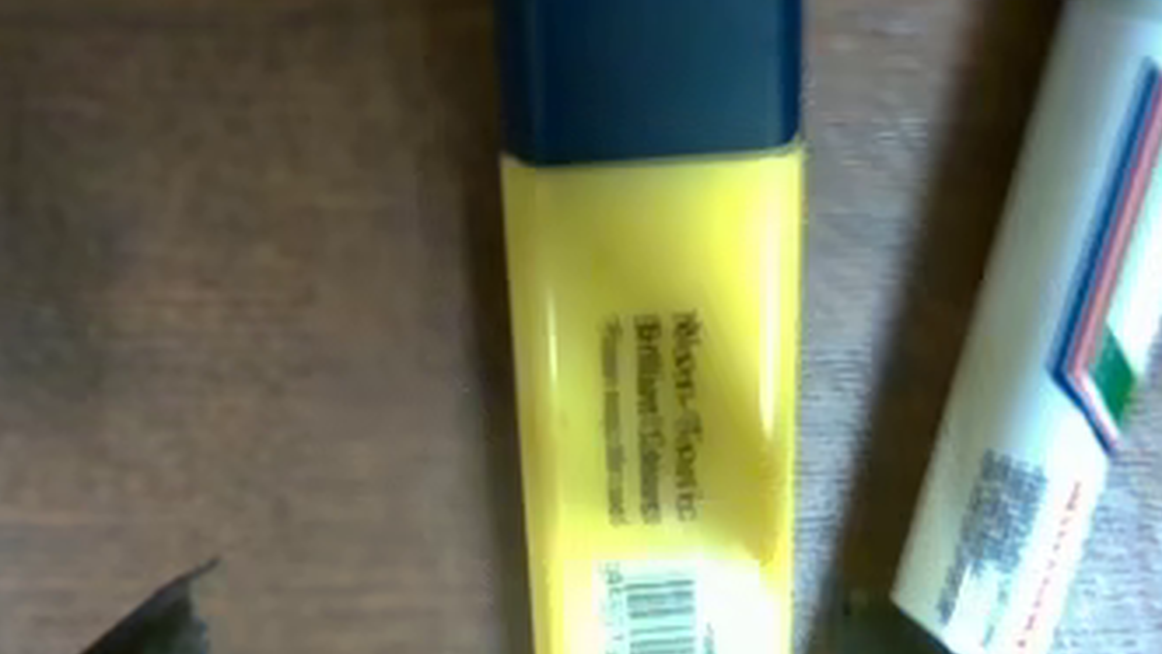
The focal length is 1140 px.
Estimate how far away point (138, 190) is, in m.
0.107
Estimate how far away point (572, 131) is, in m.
0.089
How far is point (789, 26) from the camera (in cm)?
8.8
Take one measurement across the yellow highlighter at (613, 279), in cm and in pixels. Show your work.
Real size ≈ 2.4 cm
Edges: (512, 279), (796, 279)
Size in pixels = 796 − 512 = 284 px
